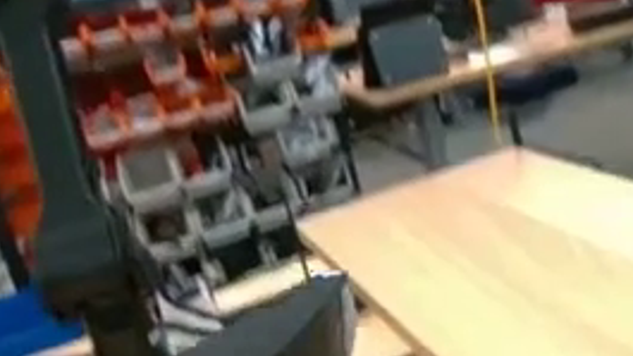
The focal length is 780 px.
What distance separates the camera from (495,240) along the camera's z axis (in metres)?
0.457

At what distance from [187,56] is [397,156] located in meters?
2.170

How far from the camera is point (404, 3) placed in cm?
234.6

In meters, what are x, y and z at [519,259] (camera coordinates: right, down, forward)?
(0.115, 0.046, 0.423)

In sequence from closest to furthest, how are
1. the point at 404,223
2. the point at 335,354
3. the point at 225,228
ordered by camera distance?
1. the point at 335,354
2. the point at 404,223
3. the point at 225,228

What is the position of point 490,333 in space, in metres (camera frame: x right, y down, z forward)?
(0.082, 0.073, 0.355)

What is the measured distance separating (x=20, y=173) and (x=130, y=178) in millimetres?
501

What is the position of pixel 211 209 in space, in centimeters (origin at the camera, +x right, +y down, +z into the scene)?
(-30.1, 9.2, 242.1)

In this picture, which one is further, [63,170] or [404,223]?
[63,170]

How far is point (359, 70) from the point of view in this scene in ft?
8.738

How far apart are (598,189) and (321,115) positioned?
1.886 m

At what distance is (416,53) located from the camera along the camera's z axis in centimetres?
236.8

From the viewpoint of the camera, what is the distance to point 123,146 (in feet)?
7.670

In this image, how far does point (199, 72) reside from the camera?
239.4 cm

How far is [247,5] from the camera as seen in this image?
2295mm

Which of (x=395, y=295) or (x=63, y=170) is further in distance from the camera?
(x=63, y=170)

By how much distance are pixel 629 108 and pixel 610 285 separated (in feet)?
13.777

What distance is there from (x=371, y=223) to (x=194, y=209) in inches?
74.06

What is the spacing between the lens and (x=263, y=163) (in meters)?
2.432

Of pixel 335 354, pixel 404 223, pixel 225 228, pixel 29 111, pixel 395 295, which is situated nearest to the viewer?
pixel 335 354

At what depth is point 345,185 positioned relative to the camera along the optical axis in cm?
247.9

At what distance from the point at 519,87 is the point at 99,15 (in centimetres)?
167.6
